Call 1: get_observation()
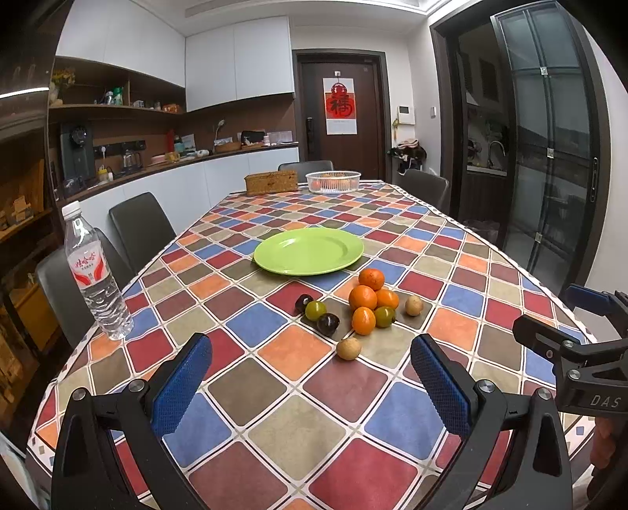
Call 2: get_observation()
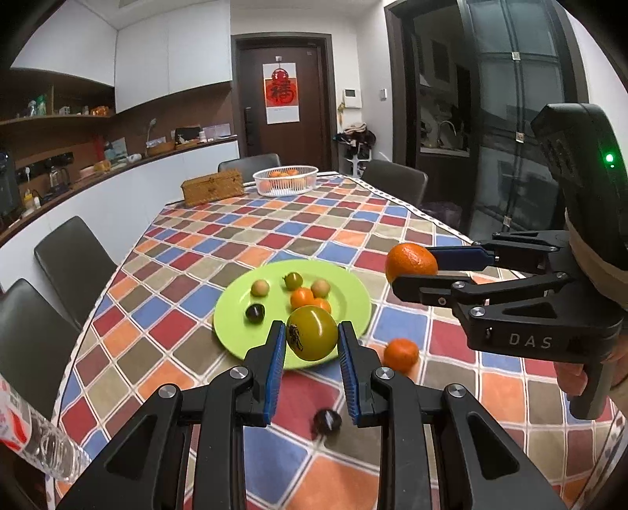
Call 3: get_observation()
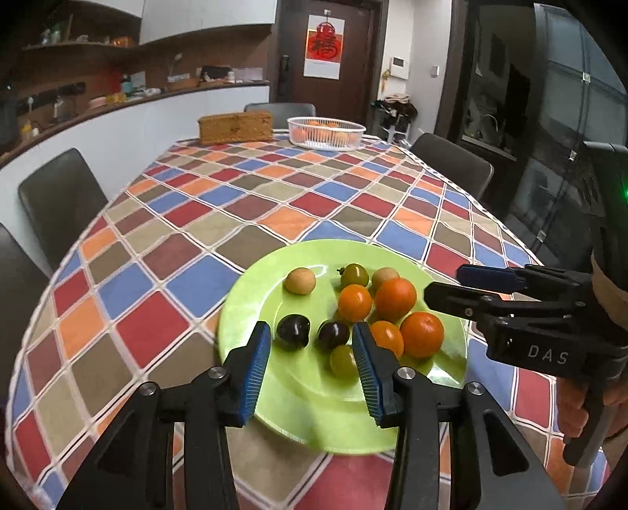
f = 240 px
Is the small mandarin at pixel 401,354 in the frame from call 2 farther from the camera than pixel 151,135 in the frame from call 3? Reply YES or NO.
NO
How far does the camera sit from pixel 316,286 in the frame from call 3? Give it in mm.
242 mm
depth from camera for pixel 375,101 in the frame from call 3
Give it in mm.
1737 mm
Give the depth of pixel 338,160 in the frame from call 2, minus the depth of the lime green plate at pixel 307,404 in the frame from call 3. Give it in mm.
2132 mm
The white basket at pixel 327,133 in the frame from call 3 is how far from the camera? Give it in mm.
655 mm
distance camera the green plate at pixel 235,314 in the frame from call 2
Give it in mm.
328 mm
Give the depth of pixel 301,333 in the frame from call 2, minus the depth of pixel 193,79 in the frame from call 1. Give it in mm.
-1412 mm
